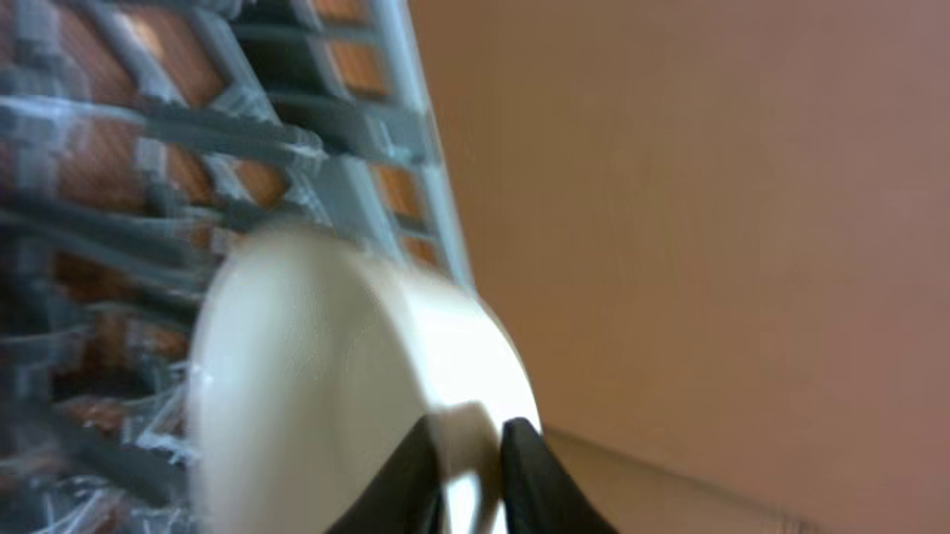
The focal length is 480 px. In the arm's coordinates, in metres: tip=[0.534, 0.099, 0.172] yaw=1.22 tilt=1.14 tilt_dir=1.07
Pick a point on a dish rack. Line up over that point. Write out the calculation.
Dish rack: at (210, 116)
Going straight down, the gripper lands at: (6, 254)
Offset right in the picture ≈ 0.062 m
Offset up in the picture ≈ 0.033 m
Picture right, in the arm's axes = (cos(yaw), sin(yaw)) = (cos(1.22), sin(1.22)) = (0.344, 0.939)
Picture up, in the arm's axes = (-sin(yaw), cos(yaw)) = (-0.939, 0.344)
Move = offset right × picture right + offset up × picture up = 0.062 × (0.344, 0.939) + 0.033 × (-0.939, 0.344) = (-0.010, 0.070) m
Goal = tip + move = (0.534, 0.099) + (-0.010, 0.070) = (0.524, 0.169) m
Distance to move = √((-0.010)² + 0.070²) = 0.071 m
Already lined up (within 0.02 m)? 0.071 ≥ 0.02, so no
